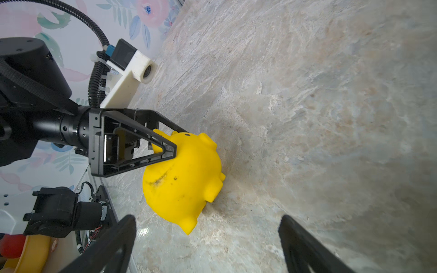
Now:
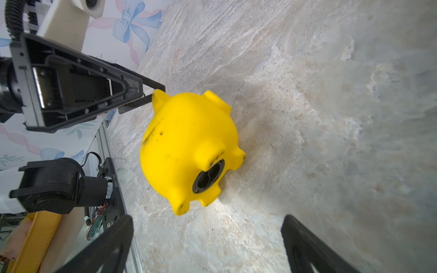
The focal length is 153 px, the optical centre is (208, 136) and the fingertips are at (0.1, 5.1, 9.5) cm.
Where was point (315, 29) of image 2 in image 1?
[243, 77]
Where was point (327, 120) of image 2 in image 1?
[252, 128]
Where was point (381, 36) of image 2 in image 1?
[272, 81]
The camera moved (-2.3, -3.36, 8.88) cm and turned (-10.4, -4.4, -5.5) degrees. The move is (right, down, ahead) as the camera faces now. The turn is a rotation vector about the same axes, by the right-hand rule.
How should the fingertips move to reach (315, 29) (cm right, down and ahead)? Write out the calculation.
Match in image 1: (243, 77)
Lens distortion: small
Corrected for the turn = (243, 77) rotated by (10.4, 4.4, 5.5) degrees = (267, 45)
Shift in x = 267 - 315 = -48 px
Pixels from centre = 267 - 208 = 59 px
Depth = (focal length · move right - pixels from centre · move ahead) / shift = (153 · (-2.3) - 59 · 8.88) / (-48) = (-351.9 - 523.92) / (-48) = -875.82 / (-48) = 18.2 cm
Right of the camera ≈ 12.8 cm
Down from the camera ≈ -11.9 cm
Offset = (right, down, depth) - fingertips = (12.8, -11.9, 18.2) - (0.1, 5.1, 9.5) = (12.7, -17.0, 8.7) cm
Between the fingers? no
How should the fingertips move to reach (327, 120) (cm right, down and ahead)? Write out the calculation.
Match in image 1: (252, 128)
Lens distortion: small
Corrected for the turn = (252, 128) rotated by (10.4, 4.4, 5.5) degrees = (268, 104)
Shift in x = 268 - 327 = -59 px
Pixels from centre = 268 - 208 = 60 px
Depth = (focal length · move right - pixels from centre · move ahead) / shift = (153 · (-2.3) - 60 · 8.88) / (-59) = (-351.9 - 532.8) / (-59) = -884.7 / (-59) = 15.0 cm
Right of the camera ≈ 11.6 cm
Down from the camera ≈ -1.4 cm
Offset = (right, down, depth) - fingertips = (11.6, -1.4, 15.0) - (0.1, 5.1, 9.5) = (11.5, -6.5, 5.5) cm
Between the fingers? no
